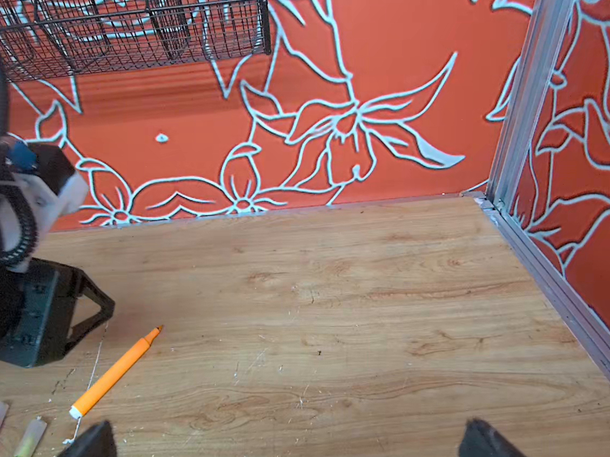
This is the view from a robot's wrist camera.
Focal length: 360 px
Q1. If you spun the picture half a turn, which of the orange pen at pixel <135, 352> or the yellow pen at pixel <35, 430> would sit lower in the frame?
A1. the orange pen

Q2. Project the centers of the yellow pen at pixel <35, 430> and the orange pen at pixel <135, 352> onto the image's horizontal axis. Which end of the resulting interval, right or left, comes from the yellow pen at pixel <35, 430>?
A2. left

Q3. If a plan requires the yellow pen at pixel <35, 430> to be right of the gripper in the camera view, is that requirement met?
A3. no

